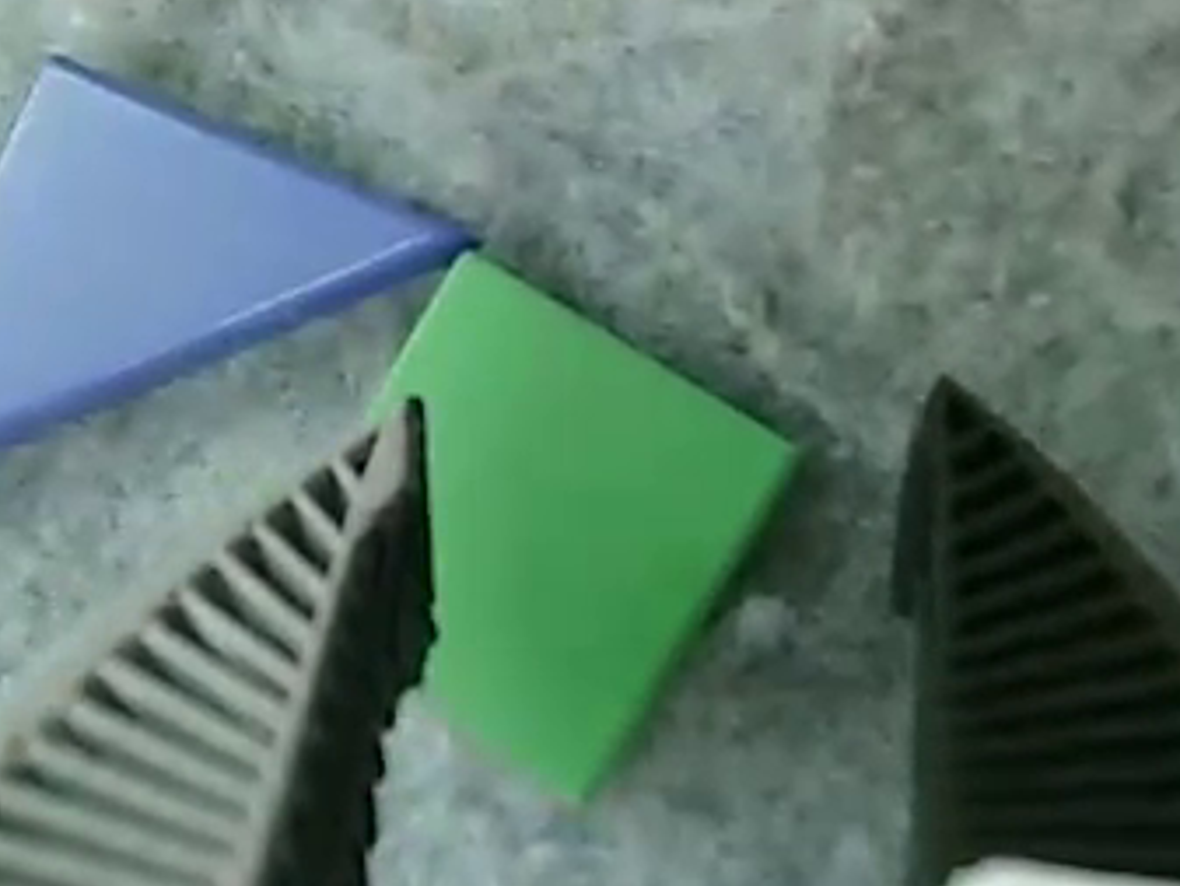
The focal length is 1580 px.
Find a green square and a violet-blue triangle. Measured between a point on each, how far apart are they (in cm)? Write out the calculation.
Green square: pixel (568, 516), depth ≈ 13.1 cm
Violet-blue triangle: pixel (131, 260), depth ≈ 14.7 cm
Gap in the image plane ≈ 4.6 cm
Depth gap = 14.7 − 13.1 = 1.6 cm
Straight-line distance = √(gap in the image plane² + depth gap²) = √(4.6² + 1.6²) = 4.9 cm
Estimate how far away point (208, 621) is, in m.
0.101
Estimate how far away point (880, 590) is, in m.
0.134
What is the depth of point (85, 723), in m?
0.093
